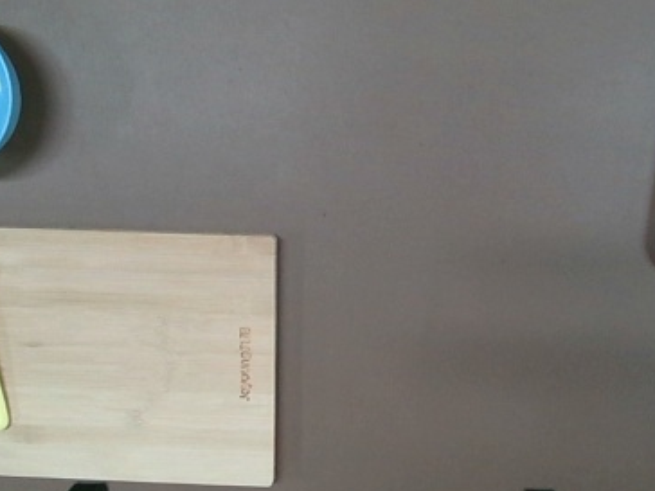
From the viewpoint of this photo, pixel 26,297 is 64 centimeters away.
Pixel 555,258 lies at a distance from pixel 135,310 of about 38 centimeters.
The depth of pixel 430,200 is 62 centimeters.
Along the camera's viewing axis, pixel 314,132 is 62 centimeters out.
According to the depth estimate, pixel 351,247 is 63 centimeters from the camera.
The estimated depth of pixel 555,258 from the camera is 63 centimeters.
